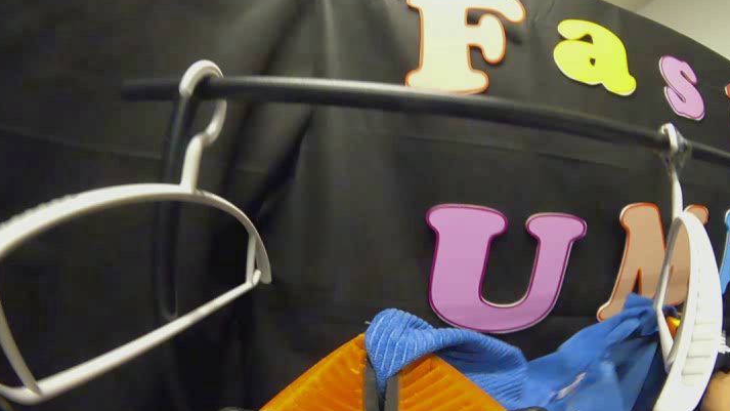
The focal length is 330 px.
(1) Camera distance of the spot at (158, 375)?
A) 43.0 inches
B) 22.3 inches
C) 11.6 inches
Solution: C)
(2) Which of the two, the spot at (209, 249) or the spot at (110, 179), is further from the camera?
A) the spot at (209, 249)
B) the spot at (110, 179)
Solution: A)
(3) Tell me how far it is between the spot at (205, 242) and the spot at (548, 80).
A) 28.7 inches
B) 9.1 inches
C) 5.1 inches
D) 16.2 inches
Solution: A)
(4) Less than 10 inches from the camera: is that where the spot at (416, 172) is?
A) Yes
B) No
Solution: B)
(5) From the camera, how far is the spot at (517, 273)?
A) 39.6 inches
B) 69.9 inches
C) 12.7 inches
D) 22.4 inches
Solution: D)
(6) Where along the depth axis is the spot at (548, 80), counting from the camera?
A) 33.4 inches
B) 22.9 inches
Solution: B)
